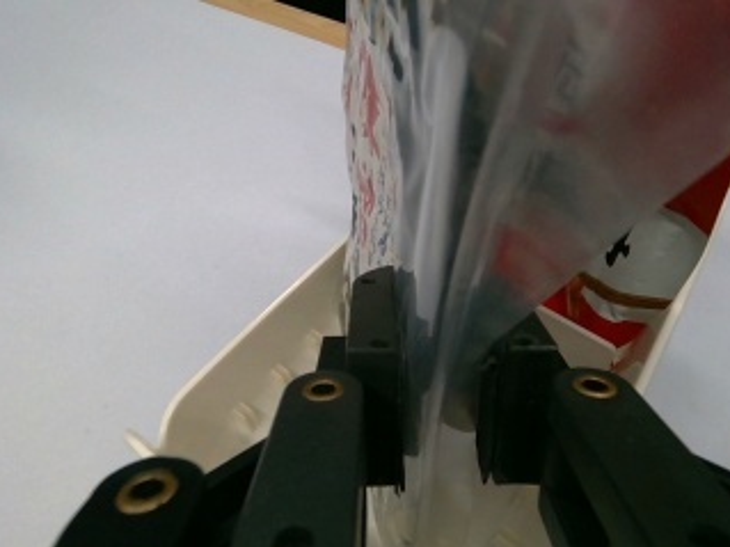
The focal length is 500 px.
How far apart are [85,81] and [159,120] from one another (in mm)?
97

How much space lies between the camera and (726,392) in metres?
0.249

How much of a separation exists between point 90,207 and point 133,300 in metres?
0.094

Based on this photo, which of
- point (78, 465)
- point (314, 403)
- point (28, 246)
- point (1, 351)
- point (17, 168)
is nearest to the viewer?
point (314, 403)

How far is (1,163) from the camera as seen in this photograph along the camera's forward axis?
375mm

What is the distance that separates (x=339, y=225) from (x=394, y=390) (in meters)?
0.256

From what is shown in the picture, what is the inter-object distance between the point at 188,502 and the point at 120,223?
0.318m

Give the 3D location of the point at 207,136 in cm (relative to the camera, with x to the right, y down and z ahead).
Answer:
(-12.1, -10.6, 39.0)

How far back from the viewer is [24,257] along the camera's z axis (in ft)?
1.040

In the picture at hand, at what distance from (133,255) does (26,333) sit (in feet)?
0.232

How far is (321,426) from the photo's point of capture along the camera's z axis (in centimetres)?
6.2

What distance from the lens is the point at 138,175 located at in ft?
1.191

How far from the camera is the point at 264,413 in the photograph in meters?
0.241

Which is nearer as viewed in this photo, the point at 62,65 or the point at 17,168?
the point at 17,168

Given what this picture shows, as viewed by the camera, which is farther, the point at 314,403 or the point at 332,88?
the point at 332,88

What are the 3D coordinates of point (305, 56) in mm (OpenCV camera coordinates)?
(-54, -201, 462)

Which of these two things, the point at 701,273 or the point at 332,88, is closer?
the point at 701,273

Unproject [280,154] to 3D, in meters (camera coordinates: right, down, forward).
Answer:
(-0.062, -0.089, 0.375)

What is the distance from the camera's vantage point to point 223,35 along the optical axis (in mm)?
492

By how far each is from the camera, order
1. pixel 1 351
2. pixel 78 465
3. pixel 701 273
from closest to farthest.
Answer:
pixel 78 465 < pixel 1 351 < pixel 701 273

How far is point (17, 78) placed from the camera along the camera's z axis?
0.447 metres

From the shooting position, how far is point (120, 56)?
0.469 metres

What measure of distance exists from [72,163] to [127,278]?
129 mm
